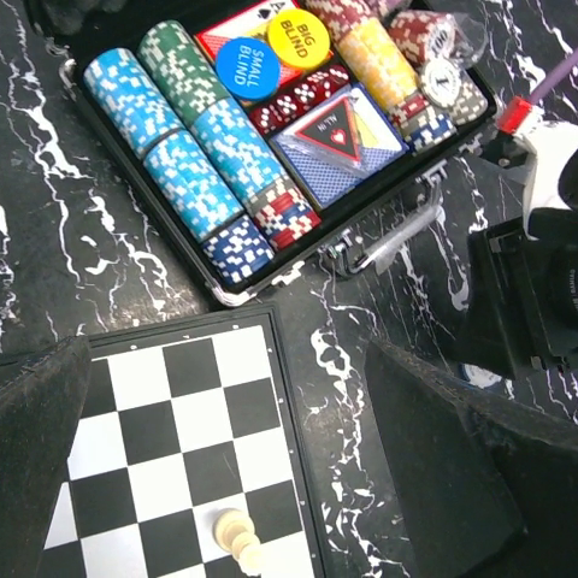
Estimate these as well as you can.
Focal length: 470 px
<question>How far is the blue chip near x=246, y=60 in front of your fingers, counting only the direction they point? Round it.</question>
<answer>28 cm or so.</answer>
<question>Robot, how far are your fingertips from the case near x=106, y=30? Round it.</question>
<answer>I estimate 28 cm.</answer>
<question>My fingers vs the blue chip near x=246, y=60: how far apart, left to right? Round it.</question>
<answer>From here, 1 cm right.</answer>
